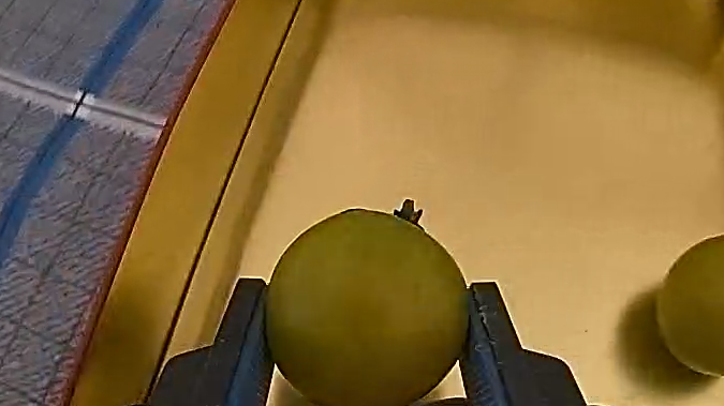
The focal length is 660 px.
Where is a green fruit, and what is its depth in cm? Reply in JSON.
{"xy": [366, 309], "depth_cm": 10.1}
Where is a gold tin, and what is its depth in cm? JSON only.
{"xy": [575, 89], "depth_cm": 20.4}
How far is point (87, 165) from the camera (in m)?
0.186
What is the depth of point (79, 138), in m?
0.191
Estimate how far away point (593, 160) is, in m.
0.190
